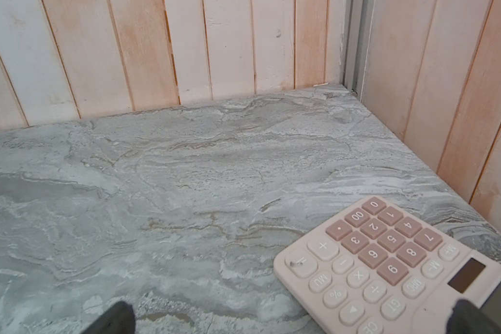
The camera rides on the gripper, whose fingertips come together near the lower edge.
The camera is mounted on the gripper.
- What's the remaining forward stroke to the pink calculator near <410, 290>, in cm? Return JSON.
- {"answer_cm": 9.0}
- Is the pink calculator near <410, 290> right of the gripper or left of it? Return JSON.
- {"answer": "right"}
